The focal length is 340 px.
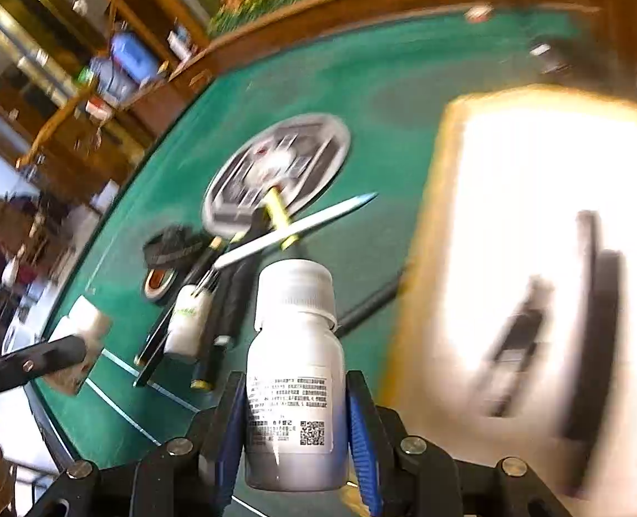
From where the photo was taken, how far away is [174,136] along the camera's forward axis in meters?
0.629

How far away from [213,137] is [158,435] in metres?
0.454

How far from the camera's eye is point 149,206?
0.486 meters

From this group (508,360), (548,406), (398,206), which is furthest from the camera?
(398,206)

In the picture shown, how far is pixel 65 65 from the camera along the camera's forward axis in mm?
1480

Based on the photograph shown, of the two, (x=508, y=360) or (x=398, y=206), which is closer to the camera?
(x=508, y=360)

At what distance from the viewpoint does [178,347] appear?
0.813 feet

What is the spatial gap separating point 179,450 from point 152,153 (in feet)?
2.320

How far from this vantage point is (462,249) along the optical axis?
0.215 metres

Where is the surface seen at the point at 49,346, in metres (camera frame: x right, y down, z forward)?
(-0.151, 0.046, 0.143)

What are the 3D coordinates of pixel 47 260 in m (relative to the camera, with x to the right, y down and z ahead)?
(-2.731, -0.054, 2.656)

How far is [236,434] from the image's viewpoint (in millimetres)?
85

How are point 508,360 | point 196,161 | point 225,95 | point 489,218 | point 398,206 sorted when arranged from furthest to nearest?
1. point 225,95
2. point 196,161
3. point 398,206
4. point 489,218
5. point 508,360

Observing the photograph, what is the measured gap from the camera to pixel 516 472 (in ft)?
0.196

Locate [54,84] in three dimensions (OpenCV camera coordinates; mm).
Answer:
(-1734, -1244, 1557)

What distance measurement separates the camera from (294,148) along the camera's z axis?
1.249ft

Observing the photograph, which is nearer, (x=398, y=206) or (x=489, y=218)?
(x=489, y=218)

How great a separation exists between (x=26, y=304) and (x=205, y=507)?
13.858ft

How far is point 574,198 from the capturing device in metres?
0.186

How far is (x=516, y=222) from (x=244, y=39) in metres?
1.463

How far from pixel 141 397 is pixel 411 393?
245mm

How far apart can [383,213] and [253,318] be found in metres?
0.134

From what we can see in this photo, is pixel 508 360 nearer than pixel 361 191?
Yes
